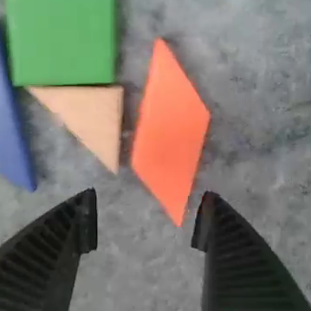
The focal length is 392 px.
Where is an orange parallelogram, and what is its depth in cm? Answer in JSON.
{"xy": [168, 141], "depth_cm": 14.6}
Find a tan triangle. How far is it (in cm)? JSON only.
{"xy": [88, 119], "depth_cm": 14.6}
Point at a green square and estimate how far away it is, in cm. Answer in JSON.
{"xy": [59, 28], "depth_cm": 13.3}
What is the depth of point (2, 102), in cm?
14.1
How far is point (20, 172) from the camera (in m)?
0.152
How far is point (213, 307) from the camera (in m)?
0.081
